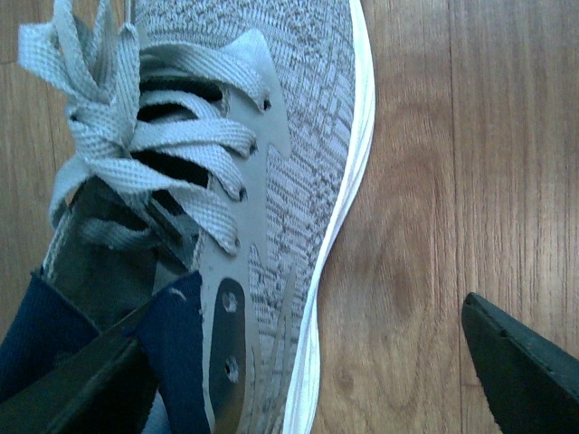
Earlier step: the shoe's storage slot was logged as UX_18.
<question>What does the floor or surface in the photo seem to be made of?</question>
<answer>It seems to be made of wood, or something with a wood-grain finish.</answer>
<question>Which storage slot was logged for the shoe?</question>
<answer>Slot UX_18</answer>
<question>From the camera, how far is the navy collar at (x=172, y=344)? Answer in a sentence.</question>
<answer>Along the camera's viewing axis, the navy collar at (x=172, y=344) is 68 millimeters out.</answer>
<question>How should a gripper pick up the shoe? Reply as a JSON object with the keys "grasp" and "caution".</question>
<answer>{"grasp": "close gently on the side wall at the shoe's opening", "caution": "avoid snagging the laces"}</answer>
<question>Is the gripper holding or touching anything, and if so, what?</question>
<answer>One finger appears to be at the shoe's opening, by its dark blue lining, but it's not clear that the shoe is gripped.</answer>
